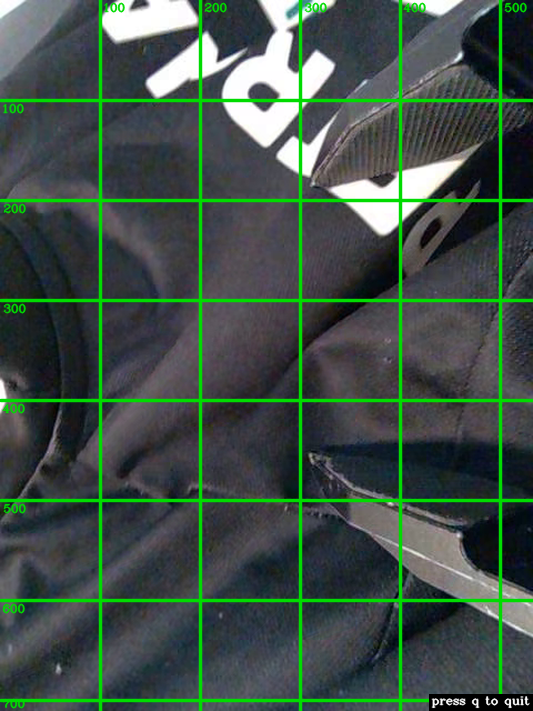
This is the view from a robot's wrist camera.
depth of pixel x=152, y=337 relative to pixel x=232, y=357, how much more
21 millimetres.
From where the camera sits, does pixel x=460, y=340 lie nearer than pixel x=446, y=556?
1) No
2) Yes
1
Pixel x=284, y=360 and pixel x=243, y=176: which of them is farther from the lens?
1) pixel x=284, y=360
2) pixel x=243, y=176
2
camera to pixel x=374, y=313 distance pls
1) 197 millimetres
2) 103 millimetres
2
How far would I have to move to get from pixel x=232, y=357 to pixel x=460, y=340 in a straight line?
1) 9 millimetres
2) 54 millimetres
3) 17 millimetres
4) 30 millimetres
2
